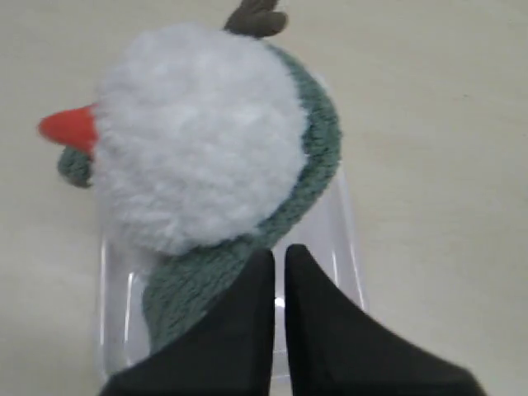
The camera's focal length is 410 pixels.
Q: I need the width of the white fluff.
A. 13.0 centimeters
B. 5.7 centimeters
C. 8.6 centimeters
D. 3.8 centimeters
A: C.
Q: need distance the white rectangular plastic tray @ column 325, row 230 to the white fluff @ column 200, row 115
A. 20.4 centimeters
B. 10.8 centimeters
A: A.
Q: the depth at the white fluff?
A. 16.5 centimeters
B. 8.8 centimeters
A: A.
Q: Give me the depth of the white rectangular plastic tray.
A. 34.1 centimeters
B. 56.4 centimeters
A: A.
